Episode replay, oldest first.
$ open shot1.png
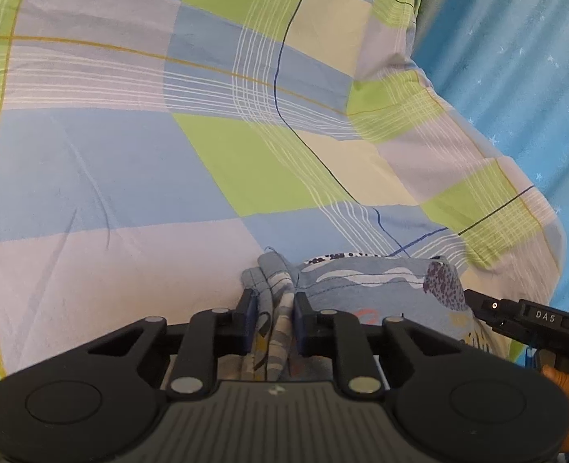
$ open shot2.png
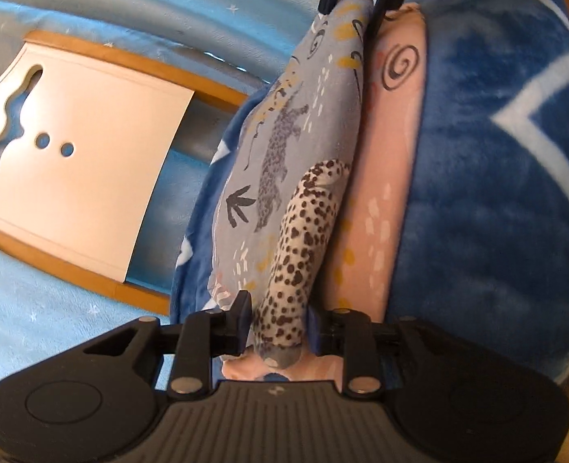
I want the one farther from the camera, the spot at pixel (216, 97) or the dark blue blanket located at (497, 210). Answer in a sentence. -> That's the spot at pixel (216, 97).
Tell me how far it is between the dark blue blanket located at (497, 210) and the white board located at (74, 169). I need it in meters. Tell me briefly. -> Estimated: 0.447 meters.
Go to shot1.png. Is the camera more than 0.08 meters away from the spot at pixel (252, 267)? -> yes
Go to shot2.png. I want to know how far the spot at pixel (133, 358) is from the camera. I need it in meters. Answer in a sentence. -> It's about 0.067 meters away.
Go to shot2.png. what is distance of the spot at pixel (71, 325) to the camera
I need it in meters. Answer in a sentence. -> I'd estimate 0.309 meters.
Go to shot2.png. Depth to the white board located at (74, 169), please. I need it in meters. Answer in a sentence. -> It's 0.340 meters away.
